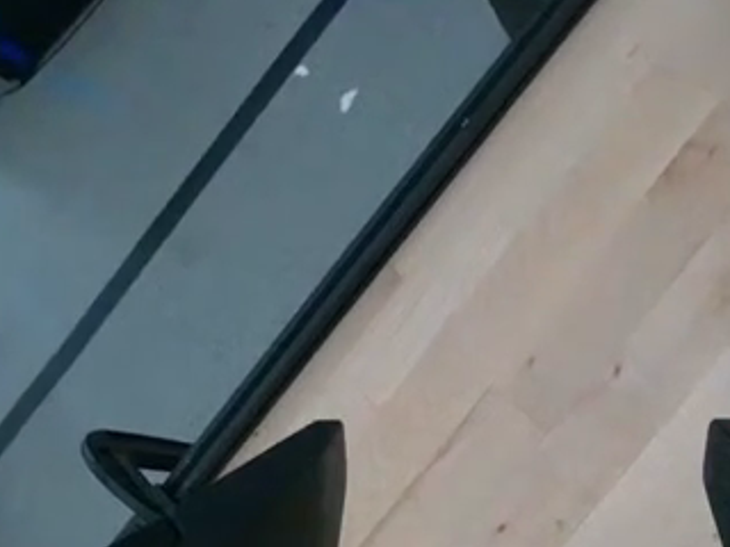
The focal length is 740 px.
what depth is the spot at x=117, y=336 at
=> ~1.86m
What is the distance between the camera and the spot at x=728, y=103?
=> ~0.41m
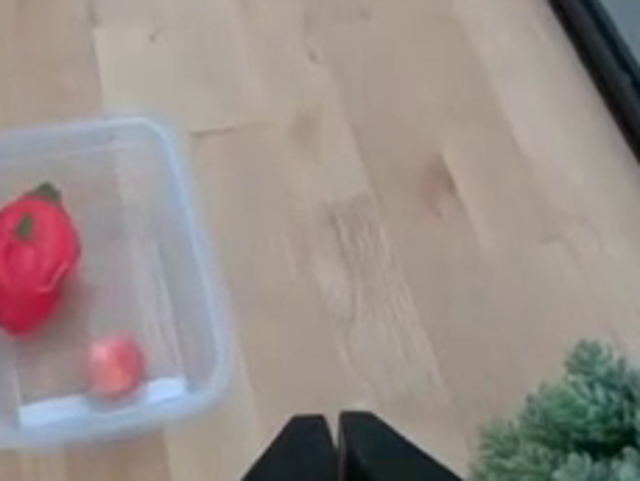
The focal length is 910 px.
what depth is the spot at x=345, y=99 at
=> ~0.56m
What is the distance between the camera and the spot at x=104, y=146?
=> ~0.52m
